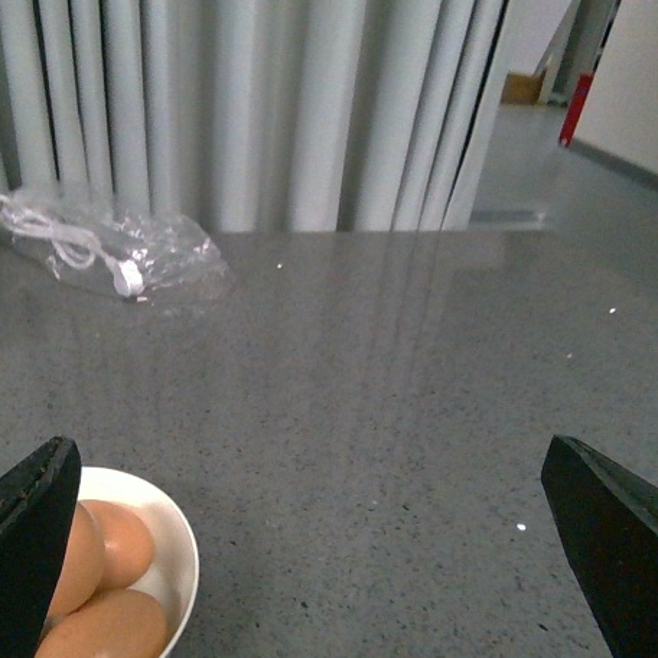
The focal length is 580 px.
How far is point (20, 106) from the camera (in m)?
0.558
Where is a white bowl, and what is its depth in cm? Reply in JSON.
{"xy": [172, 577], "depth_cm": 26.4}
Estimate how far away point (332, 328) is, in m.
0.505
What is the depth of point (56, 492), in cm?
9.3
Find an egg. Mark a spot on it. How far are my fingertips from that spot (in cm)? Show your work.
Where the fingertips would meet: at (297, 453), depth ~ 10.0 cm
Egg: at (121, 626), depth ~ 22.6 cm
Forward = object depth - fingertip depth = 22.6 - 10.0 = 12.6 cm
Right of the fingertips ~ -6.0 cm
Down from the fingertips ~ 9.8 cm
Distance = sqrt(forward**2 + right**2 + down**2) = sqrt(12.6**2 + (-6.0)**2 + 9.8**2) = 17.1 cm
